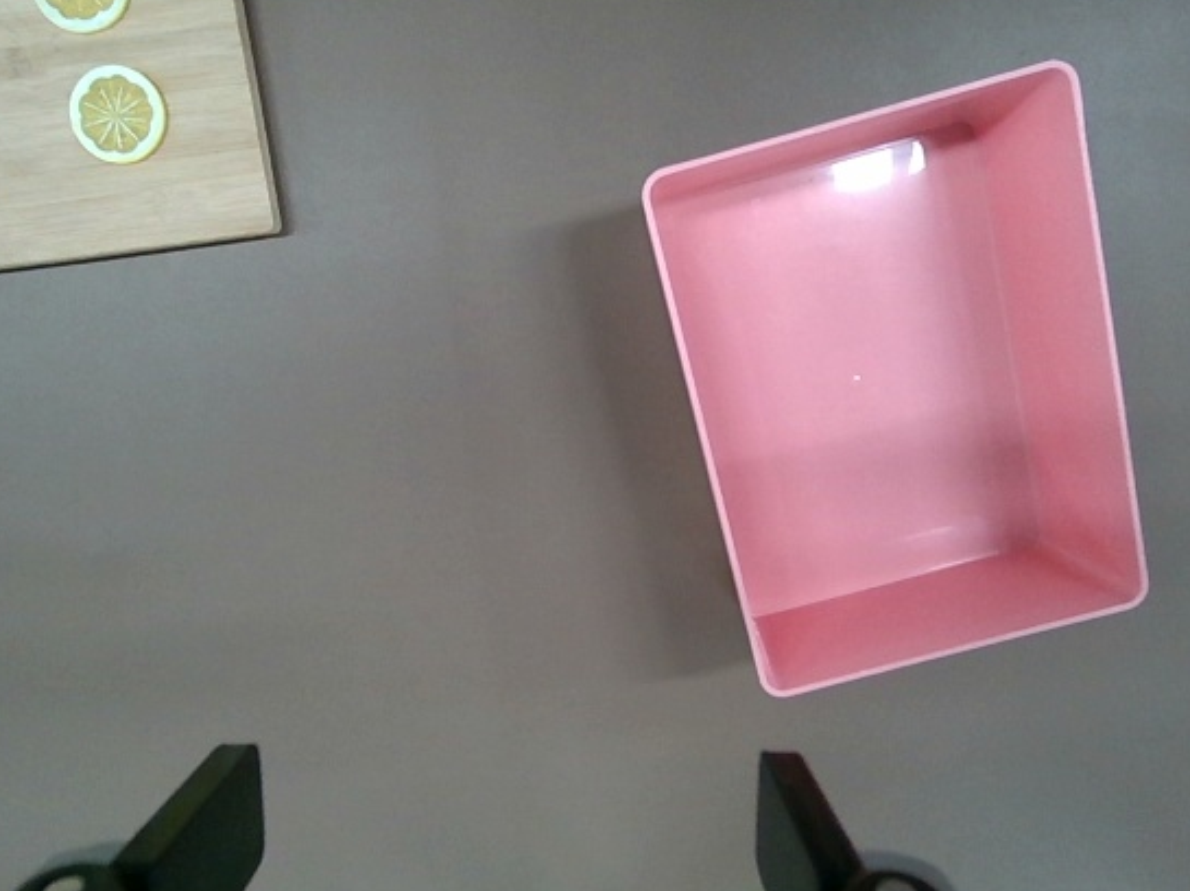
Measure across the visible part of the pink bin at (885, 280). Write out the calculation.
Actual span ≈ 25.0 cm
Opposite edges: (699, 432), (1112, 331)
Span in pixels = √((1112 − 699)² + (432 − 331)²) = 425 px
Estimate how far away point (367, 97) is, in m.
0.54
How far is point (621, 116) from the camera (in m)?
0.55
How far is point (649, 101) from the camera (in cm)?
54.3
